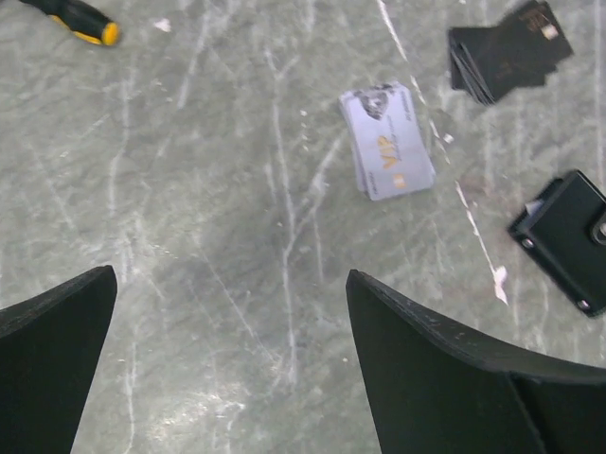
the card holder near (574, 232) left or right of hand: right
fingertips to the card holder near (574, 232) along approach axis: 13.5 cm
